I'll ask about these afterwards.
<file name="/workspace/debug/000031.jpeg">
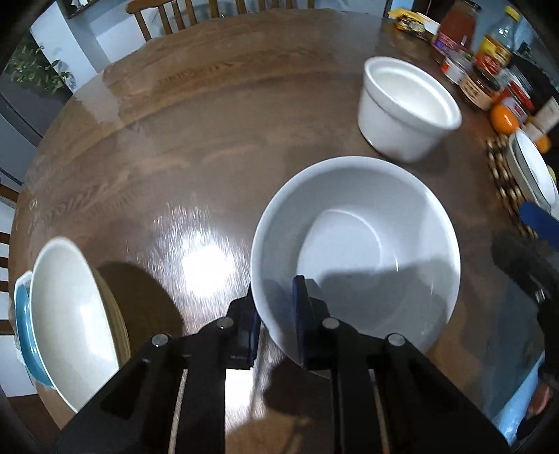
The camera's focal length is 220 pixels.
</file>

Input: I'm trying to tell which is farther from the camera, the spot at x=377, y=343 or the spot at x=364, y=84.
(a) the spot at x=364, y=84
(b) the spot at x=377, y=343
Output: (a)
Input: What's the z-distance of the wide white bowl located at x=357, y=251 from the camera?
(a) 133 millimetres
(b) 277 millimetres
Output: (a)
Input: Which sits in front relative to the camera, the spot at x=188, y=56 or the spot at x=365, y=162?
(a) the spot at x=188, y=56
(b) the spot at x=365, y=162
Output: (b)
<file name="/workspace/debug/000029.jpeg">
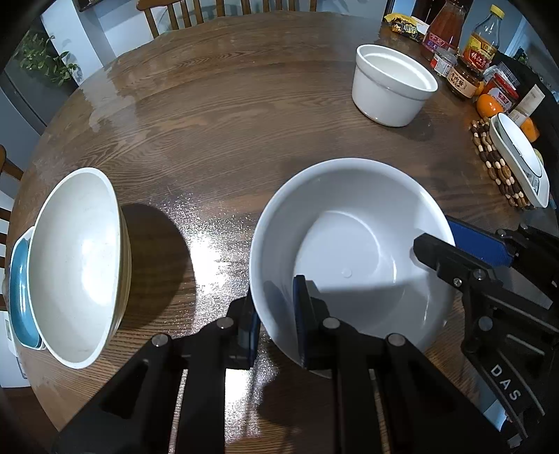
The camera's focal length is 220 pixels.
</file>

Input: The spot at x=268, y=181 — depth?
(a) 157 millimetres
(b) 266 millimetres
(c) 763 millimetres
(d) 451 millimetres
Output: (a)
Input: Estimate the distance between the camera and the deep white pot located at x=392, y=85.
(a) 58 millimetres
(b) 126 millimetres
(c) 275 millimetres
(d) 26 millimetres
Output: (b)
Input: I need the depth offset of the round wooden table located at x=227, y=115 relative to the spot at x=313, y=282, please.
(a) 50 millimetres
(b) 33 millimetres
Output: (a)
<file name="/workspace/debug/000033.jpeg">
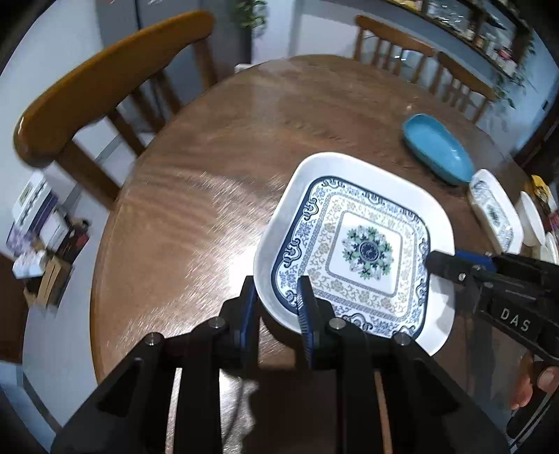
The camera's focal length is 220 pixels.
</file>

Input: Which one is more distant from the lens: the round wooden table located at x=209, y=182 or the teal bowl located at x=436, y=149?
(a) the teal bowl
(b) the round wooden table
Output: (a)
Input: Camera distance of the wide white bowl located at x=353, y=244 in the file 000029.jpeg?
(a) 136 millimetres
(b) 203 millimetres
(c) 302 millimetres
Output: (a)
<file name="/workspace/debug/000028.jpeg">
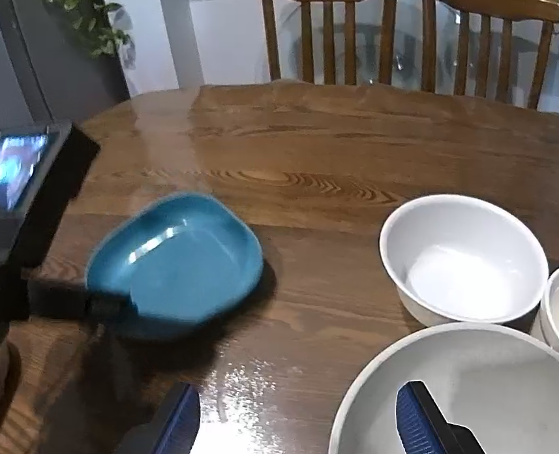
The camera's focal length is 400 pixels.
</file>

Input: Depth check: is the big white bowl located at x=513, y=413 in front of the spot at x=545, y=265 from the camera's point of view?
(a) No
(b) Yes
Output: (b)
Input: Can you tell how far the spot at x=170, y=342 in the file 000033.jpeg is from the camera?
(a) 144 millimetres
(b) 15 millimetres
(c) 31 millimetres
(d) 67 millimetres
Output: (d)
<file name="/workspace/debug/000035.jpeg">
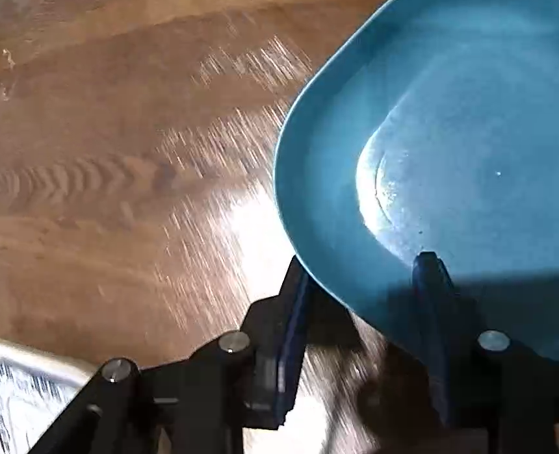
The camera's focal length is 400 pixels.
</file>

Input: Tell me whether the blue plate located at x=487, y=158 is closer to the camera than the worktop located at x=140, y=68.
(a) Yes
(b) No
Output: (a)
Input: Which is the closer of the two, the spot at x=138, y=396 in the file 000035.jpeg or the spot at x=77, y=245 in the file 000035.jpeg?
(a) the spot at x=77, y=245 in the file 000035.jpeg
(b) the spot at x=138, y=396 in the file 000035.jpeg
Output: (b)
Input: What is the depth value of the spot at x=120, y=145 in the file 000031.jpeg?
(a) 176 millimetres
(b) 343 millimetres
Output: (a)
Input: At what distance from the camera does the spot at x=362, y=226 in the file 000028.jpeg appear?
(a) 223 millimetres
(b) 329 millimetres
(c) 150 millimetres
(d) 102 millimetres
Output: (b)
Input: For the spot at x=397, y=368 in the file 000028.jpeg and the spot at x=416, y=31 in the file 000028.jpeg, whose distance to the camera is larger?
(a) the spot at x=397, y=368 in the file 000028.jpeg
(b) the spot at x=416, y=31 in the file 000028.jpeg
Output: (b)
